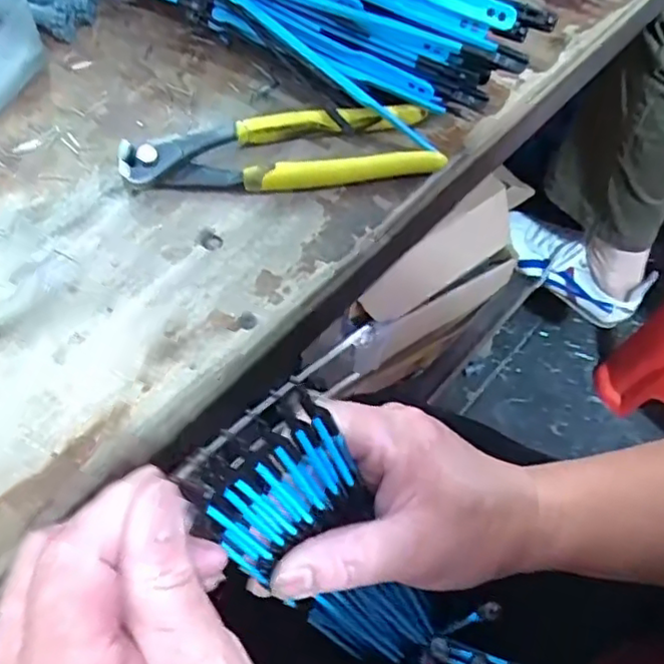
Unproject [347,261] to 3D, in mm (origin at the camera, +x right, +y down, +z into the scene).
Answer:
(8, -35, 323)

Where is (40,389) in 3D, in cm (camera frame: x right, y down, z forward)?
(-12.6, 2.5, 28.1)

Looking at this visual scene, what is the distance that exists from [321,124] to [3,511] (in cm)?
24.3

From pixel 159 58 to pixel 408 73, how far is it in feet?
0.500

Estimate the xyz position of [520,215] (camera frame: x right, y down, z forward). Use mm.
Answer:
(306, -190, 1060)

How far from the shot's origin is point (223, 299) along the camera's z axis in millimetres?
306

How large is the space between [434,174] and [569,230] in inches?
30.48

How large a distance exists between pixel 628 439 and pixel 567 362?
16.9 cm

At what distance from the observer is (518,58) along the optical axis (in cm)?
33.2

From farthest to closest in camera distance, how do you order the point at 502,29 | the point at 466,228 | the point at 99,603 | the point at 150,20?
1. the point at 466,228
2. the point at 150,20
3. the point at 502,29
4. the point at 99,603

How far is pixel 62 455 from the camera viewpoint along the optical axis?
0.265 m

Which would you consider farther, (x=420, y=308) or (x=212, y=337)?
(x=420, y=308)

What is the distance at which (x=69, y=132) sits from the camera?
35.9cm

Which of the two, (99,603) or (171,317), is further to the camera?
(171,317)

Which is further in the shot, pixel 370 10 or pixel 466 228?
pixel 466 228

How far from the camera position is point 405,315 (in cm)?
95.2

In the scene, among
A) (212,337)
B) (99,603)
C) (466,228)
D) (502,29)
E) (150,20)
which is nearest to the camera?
(99,603)

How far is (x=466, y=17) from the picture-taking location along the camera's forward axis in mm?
335

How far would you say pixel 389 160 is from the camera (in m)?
0.337

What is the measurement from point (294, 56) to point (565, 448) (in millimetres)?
934

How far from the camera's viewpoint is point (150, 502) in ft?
0.585

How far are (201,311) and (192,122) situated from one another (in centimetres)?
12.6

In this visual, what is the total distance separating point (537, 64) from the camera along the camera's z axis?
0.399m
